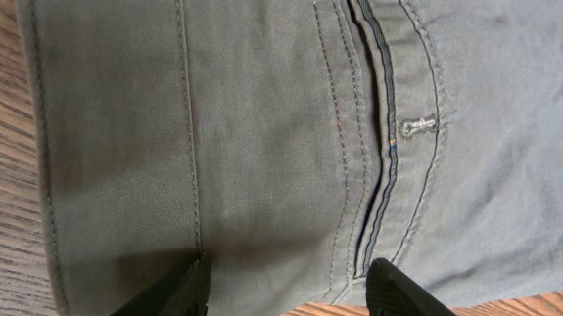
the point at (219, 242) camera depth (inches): 5.4
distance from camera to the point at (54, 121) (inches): 4.3
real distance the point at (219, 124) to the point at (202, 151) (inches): 0.5
